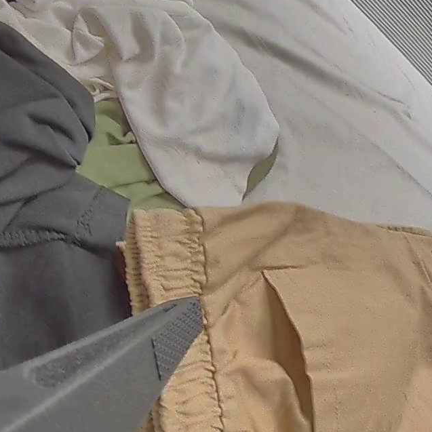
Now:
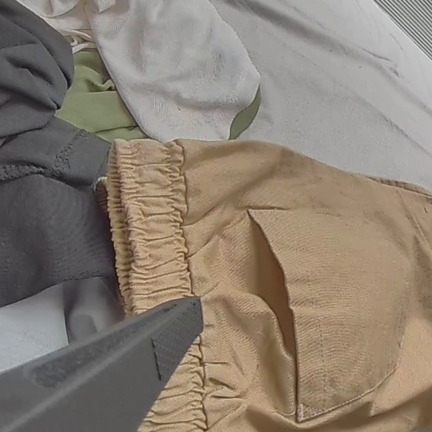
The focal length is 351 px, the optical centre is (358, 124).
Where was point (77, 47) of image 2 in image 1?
[99, 96]
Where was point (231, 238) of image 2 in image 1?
[247, 301]
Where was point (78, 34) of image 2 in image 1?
[100, 83]
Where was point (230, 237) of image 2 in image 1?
[246, 301]
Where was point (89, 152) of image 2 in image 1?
[109, 214]
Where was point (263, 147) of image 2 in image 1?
[278, 206]
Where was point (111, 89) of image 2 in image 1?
[132, 142]
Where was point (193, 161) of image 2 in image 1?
[212, 229]
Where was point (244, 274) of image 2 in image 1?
[260, 338]
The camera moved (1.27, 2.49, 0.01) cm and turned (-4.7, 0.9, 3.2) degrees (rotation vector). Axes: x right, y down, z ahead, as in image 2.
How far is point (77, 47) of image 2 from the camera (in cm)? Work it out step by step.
Match in image 1: (99, 96)
Lens distortion: too large to triangulate
Estimated depth ≈ 17.8 cm
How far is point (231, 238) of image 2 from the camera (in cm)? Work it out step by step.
Match in image 1: (247, 301)
Lens distortion: too large to triangulate
Estimated depth ≈ 17.4 cm
